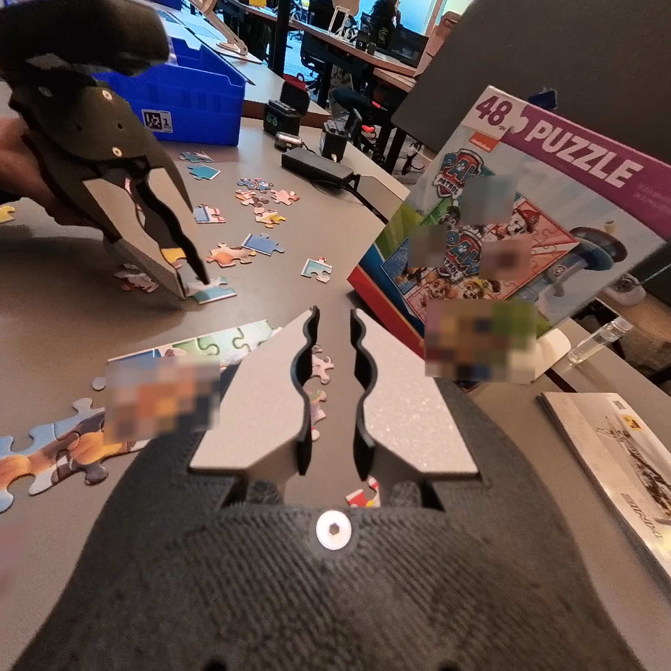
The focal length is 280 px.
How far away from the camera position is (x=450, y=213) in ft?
0.844

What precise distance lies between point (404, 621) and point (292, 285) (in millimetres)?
310

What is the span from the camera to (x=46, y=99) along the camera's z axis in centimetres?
18.1

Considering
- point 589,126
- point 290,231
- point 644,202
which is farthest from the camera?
point 290,231

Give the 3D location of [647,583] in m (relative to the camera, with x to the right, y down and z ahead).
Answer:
(0.240, 0.190, 0.216)

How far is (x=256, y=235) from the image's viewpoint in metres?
0.373

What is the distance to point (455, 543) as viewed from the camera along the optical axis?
4.8 centimetres

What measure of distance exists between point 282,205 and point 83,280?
28.3cm

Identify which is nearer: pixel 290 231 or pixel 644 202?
pixel 644 202

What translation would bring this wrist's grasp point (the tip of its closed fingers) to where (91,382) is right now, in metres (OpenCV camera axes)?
(-0.176, 0.048, 0.050)

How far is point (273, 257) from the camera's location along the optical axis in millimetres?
352

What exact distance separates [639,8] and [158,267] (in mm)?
439

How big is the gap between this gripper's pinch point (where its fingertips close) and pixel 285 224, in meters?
0.304

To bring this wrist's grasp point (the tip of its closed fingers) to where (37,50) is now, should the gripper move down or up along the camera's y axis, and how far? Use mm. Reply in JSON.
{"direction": "up", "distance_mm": 149}

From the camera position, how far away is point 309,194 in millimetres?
493

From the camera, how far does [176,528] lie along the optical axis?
0.175 ft

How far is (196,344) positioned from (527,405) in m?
0.342

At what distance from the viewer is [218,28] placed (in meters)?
0.890

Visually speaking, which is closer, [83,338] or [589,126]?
[83,338]

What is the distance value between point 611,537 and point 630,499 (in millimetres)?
48

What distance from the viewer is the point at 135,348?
0.227m

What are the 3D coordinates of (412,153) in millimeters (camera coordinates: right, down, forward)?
(492, -1164, 1805)

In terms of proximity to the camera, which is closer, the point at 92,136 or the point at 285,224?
the point at 92,136

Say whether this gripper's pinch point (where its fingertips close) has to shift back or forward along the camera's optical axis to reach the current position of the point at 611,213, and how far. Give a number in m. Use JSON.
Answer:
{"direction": "forward", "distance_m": 0.035}

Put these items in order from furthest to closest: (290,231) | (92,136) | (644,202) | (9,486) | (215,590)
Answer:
(290,231)
(92,136)
(644,202)
(9,486)
(215,590)

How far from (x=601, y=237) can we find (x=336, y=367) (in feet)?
0.719

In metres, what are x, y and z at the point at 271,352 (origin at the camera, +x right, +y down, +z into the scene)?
(-0.023, 0.006, 0.100)
